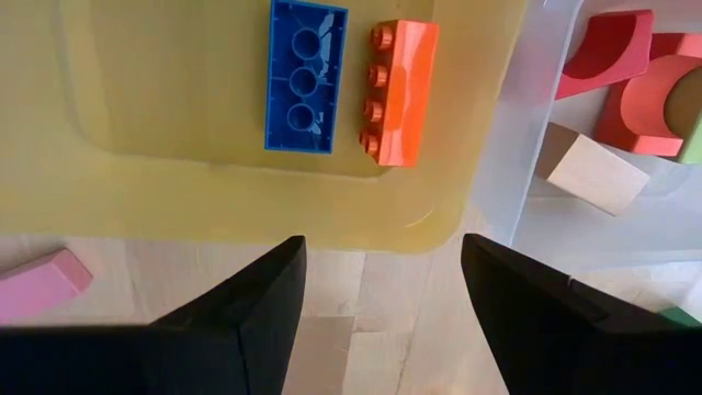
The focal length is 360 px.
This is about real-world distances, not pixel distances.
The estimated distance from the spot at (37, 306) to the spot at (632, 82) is 0.349m.
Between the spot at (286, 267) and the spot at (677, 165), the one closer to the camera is the spot at (286, 267).
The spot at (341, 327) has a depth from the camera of 0.252m.
